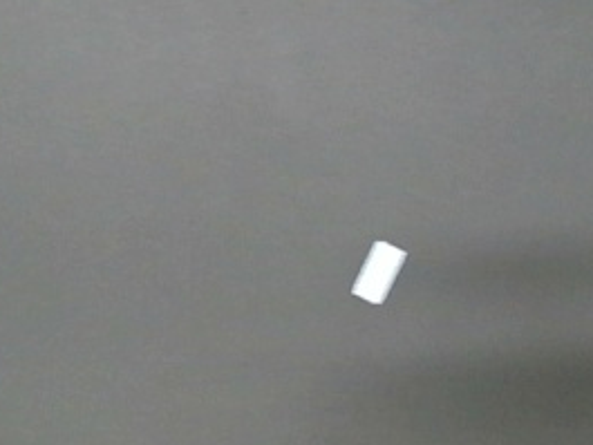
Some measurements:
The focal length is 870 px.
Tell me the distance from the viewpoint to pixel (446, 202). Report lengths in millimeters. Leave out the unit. 527
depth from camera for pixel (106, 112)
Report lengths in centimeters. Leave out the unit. 54.6
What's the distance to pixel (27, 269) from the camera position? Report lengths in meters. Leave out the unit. 0.571
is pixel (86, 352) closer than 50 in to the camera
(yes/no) Yes
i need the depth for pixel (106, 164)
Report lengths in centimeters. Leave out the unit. 55.2
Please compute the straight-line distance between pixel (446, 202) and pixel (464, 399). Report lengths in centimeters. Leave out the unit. 12.7
